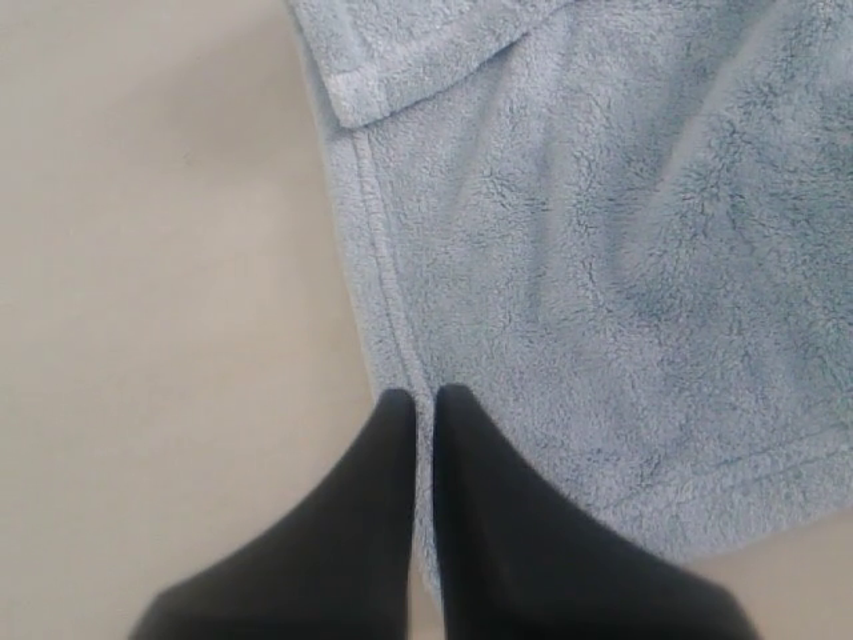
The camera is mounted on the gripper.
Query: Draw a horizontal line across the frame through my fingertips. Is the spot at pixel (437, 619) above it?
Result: no
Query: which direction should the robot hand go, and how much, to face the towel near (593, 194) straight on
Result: 0.061 m right / 0.020 m up
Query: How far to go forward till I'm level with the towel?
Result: 0.141 m
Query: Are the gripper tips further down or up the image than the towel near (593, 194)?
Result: down
